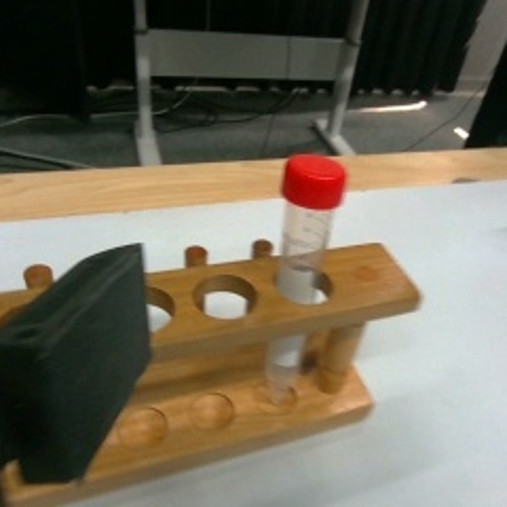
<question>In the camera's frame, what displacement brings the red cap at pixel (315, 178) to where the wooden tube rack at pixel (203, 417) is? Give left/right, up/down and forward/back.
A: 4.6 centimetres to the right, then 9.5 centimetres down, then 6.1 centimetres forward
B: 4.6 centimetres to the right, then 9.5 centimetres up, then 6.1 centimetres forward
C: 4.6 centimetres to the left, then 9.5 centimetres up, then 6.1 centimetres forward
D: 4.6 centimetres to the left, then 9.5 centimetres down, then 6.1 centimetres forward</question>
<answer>D</answer>
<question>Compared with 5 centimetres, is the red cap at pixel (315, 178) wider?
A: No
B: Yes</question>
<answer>A</answer>
